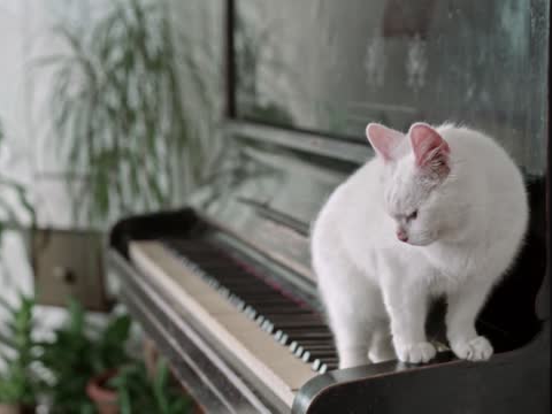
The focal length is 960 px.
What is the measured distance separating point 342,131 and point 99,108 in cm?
133

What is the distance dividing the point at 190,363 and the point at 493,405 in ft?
2.35

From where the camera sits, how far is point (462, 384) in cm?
116

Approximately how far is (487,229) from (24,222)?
8.14ft

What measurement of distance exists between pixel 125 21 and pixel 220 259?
3.58 feet

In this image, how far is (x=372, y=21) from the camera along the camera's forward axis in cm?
159

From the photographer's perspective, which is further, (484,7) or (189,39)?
(189,39)

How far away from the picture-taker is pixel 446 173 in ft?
3.53

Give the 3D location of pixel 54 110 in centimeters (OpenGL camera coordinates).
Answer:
(-70, 30, -302)

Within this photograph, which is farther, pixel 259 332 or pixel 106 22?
pixel 106 22

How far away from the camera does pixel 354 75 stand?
1669 millimetres

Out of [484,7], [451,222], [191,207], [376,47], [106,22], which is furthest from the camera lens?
[106,22]

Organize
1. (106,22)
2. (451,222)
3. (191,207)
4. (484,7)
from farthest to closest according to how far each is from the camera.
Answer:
1. (106,22)
2. (191,207)
3. (484,7)
4. (451,222)

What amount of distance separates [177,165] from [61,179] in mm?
492

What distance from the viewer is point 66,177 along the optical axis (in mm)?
3067

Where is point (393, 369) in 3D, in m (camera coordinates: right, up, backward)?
(0.14, -0.19, -1.15)

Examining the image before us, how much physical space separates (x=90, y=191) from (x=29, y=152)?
0.52 metres

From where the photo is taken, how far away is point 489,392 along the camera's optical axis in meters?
1.17

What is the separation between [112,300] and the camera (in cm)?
319

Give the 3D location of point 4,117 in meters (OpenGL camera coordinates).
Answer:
(-0.97, 0.32, -3.43)

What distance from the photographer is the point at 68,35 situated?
298cm

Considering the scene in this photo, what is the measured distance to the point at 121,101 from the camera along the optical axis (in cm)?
284

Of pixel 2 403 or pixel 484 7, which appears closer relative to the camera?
pixel 484 7
